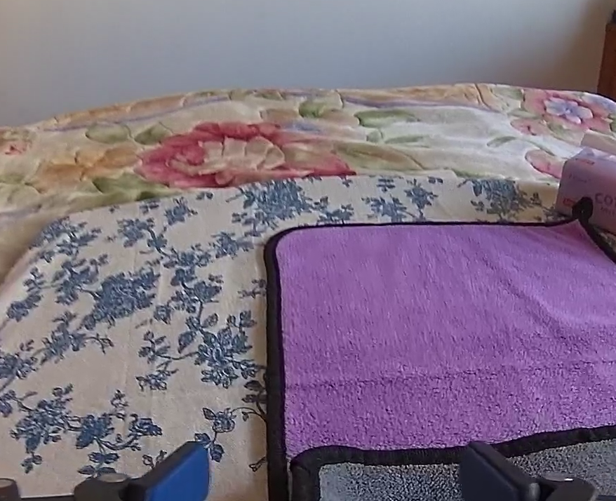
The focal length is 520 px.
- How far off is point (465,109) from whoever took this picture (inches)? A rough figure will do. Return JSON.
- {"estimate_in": 33}
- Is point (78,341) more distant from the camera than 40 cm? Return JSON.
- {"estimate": false}
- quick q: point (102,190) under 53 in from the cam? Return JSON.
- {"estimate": true}
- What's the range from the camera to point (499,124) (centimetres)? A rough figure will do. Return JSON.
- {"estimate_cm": 80}
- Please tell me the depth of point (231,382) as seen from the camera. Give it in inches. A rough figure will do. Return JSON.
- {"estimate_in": 10}
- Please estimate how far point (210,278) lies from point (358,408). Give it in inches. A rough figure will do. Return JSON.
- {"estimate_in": 6}
